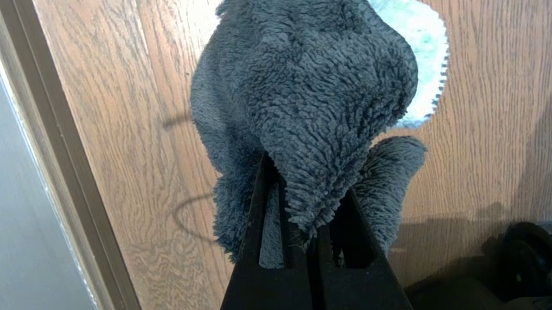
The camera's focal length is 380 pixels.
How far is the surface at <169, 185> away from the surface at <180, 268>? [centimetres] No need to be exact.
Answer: roughly 14cm
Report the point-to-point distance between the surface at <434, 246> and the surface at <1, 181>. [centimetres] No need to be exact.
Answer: roughly 55cm
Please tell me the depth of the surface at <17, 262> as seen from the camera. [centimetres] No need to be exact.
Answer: roughly 38cm
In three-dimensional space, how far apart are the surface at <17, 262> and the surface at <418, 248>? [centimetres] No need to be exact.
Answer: roughly 51cm
